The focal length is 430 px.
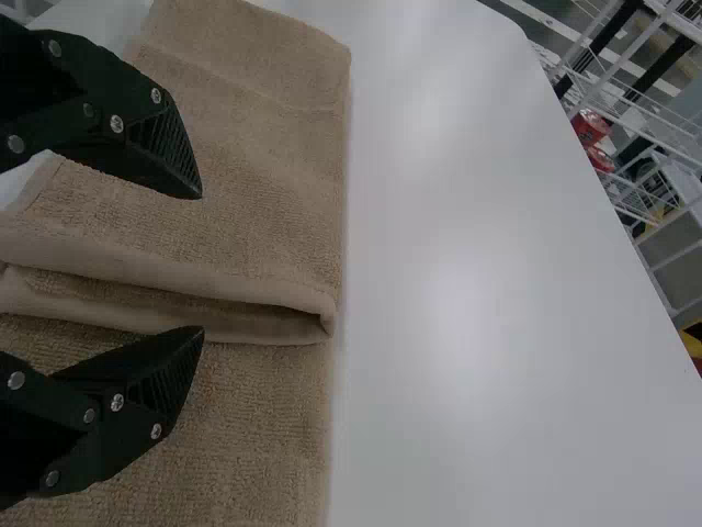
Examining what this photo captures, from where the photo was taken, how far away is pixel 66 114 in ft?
0.357

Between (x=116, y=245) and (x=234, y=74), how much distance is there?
200 mm

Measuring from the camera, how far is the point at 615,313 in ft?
1.269

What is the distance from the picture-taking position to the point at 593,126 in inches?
56.72

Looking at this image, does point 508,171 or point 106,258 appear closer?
point 106,258

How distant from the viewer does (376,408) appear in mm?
235

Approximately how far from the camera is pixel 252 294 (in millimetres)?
228

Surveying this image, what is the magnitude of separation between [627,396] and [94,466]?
350 millimetres

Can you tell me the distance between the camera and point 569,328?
1.135 feet

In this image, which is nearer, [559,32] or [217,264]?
[217,264]

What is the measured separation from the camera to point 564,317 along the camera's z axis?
35.3 centimetres

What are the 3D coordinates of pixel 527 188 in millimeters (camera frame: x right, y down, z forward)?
(185, -79, 466)

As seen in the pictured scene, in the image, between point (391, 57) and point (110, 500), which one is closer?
point (110, 500)

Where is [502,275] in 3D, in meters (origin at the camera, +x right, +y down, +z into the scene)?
(0.120, 0.012, 0.354)

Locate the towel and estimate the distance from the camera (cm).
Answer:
[263,144], 31.3 cm

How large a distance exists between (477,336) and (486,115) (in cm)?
34.6

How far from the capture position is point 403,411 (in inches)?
9.48

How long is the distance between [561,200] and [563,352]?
0.219m
